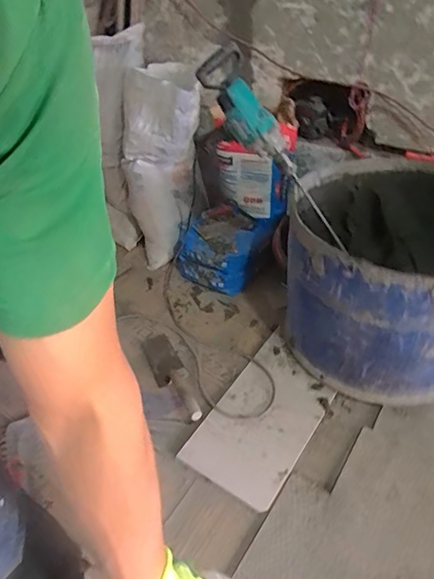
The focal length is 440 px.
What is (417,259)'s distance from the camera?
129.2 cm

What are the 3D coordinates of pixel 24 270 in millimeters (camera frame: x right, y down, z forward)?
(-97, -9, 222)

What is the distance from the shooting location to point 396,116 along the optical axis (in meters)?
1.234

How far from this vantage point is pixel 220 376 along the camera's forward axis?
4.205 ft

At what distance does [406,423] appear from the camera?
1.109 meters

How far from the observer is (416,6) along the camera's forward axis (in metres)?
1.028

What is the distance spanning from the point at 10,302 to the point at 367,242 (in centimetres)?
128.1

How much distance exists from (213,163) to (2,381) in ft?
3.378

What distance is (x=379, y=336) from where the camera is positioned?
1024mm

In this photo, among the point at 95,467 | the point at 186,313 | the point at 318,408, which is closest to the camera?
the point at 95,467

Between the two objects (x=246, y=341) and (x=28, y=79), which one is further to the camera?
(x=246, y=341)

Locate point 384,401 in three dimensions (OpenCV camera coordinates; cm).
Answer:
(43.7, 29.2, 115.5)

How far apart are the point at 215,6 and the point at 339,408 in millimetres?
1207

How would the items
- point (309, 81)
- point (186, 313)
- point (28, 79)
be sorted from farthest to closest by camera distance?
point (186, 313) > point (309, 81) > point (28, 79)

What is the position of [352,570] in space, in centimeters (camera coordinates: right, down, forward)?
(27.6, 57.3, 89.9)

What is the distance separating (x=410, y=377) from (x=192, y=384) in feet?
1.892

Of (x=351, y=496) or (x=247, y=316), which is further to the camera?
(x=247, y=316)

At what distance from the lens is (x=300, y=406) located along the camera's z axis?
3.851 ft

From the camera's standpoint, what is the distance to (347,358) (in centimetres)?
110.5

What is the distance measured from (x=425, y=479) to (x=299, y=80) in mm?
1119

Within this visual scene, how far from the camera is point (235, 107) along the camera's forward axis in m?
1.045

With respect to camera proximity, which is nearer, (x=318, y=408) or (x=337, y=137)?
(x=318, y=408)

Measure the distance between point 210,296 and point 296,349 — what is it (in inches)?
14.39
